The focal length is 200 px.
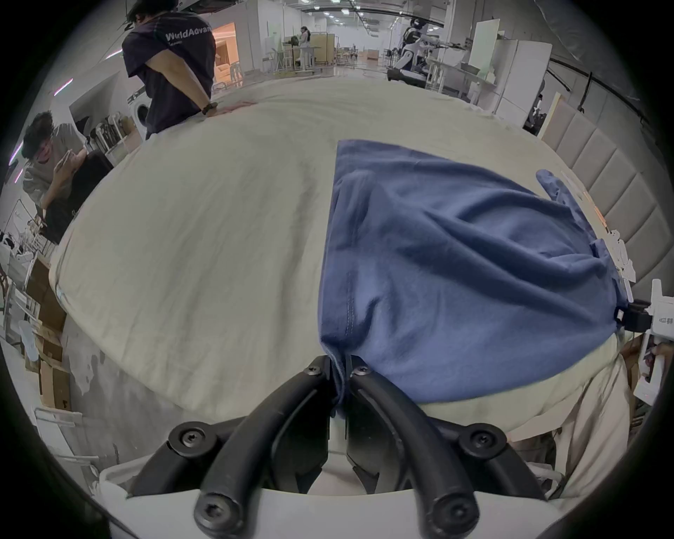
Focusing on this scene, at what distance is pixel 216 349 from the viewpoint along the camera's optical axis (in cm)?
12.3

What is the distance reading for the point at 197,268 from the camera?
0.153 metres

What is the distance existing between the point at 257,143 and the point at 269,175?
0.354 feet

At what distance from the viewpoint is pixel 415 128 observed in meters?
0.297

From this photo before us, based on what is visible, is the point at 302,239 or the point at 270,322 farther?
the point at 302,239

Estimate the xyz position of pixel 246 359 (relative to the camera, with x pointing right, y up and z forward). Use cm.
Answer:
(-6.3, -6.3, 12.2)

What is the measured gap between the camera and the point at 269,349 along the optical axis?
12.6 cm

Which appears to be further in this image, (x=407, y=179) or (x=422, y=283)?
(x=407, y=179)

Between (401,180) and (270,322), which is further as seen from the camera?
(401,180)

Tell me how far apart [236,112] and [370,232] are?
0.533 m

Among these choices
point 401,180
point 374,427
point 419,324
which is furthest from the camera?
point 401,180

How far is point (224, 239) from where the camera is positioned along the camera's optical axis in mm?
167

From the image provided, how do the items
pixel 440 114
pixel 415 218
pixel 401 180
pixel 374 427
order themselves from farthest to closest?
pixel 440 114 > pixel 401 180 > pixel 415 218 > pixel 374 427

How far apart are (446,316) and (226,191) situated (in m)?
0.257

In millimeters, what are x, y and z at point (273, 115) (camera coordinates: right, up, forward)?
(-133, 328, 325)

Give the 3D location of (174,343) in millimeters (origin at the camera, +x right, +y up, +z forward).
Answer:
(-134, -60, 122)

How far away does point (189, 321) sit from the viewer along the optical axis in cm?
13.1

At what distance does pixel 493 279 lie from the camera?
139 millimetres

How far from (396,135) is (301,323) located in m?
0.315

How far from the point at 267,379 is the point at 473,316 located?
0.528 feet

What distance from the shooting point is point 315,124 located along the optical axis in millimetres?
286

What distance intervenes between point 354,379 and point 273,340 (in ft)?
0.234

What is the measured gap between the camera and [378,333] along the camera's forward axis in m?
0.127
